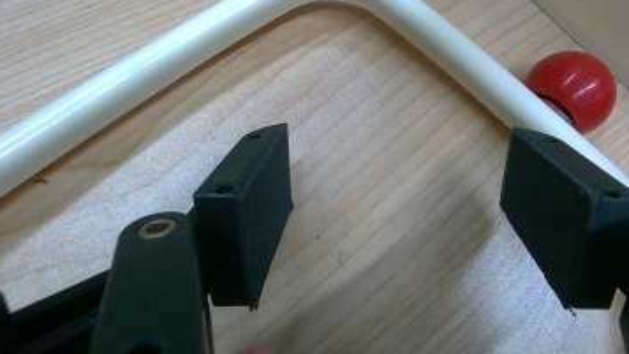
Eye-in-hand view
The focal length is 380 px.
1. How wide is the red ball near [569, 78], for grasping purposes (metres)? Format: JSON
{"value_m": 0.02}
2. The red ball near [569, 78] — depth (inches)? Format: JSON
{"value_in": 4}
